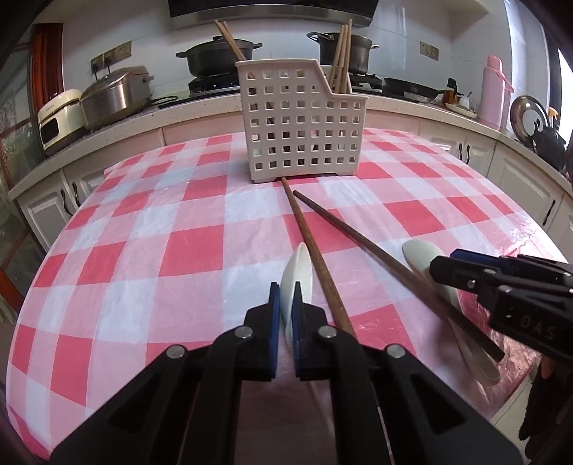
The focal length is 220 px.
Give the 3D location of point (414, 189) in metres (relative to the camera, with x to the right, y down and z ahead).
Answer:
(0.171, -0.061, 0.254)

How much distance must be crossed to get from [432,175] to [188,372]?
15.24 inches

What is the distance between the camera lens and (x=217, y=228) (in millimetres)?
200

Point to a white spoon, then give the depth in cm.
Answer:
(296, 272), 13.1 cm

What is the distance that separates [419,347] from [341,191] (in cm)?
18.5

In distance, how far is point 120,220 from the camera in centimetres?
22.0

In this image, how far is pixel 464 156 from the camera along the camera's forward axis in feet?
2.105

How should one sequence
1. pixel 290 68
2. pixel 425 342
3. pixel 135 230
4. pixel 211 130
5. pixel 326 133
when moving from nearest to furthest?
pixel 425 342
pixel 290 68
pixel 135 230
pixel 326 133
pixel 211 130

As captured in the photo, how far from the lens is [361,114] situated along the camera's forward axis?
0.221m

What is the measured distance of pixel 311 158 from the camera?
25.3 centimetres

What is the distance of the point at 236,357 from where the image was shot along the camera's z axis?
0.224 ft

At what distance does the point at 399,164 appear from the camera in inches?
12.61

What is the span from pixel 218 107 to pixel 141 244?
1.204ft

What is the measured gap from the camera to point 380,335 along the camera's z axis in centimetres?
11.7

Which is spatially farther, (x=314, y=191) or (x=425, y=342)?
(x=314, y=191)

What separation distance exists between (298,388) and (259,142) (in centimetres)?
23.1

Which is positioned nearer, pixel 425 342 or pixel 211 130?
pixel 425 342

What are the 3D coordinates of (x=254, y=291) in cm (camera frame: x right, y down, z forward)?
(-2.1, 3.8, 14.8)
